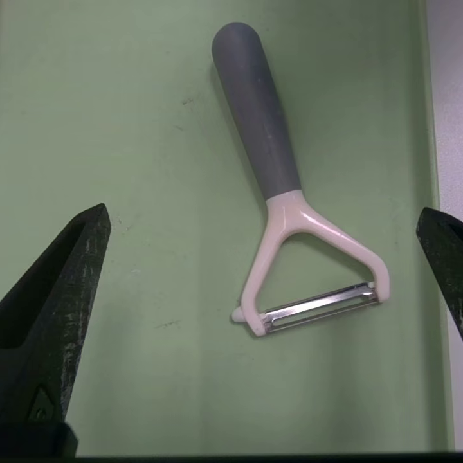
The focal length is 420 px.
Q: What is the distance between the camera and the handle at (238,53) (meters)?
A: 0.19m.
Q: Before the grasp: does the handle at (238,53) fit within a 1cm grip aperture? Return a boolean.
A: False
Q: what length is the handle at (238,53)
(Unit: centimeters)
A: 8cm.
